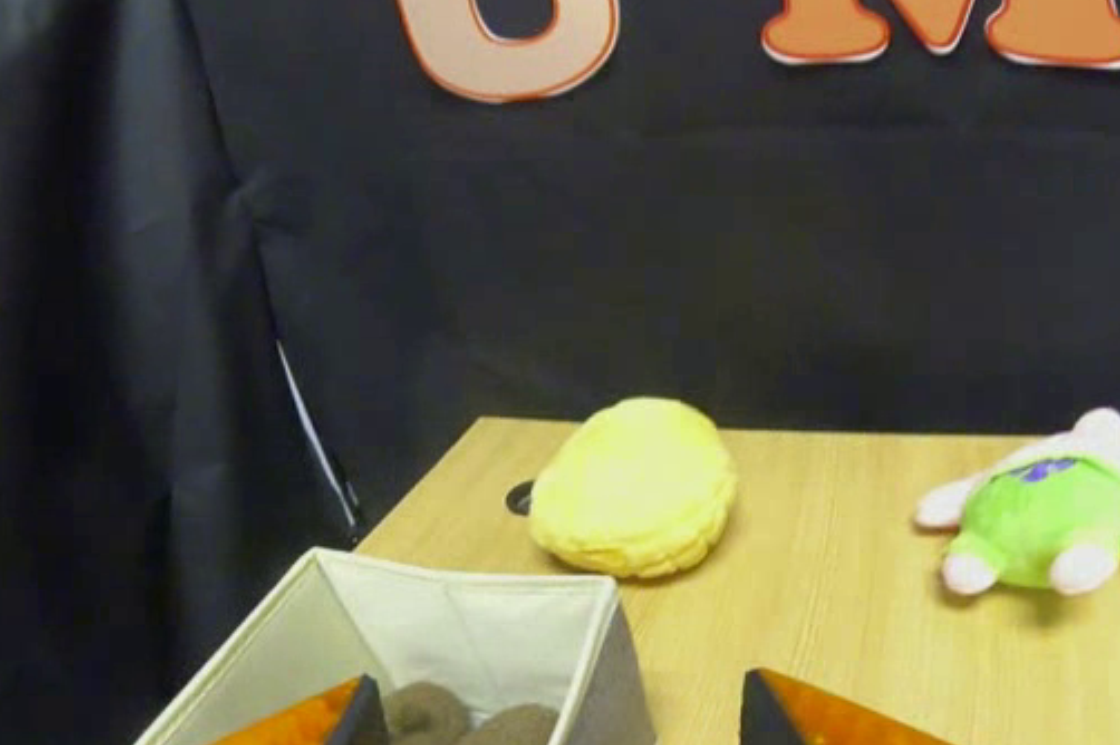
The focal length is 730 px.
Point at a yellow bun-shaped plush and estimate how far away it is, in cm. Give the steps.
Location: (632, 494)
Edge pixels: (547, 464), (729, 509)
Span in pixels = √((729 − 547)² + (509 − 464)²) = 187 px
Physical span ≈ 14.2 cm
Distance = focal length × physical span / span in pixels = 730 × 14.2 / 187 = 55.4 cm
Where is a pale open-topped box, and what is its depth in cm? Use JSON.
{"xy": [512, 639], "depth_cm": 35.9}
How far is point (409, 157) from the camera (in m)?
0.84
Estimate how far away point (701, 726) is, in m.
0.41
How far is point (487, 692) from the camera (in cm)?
39.9
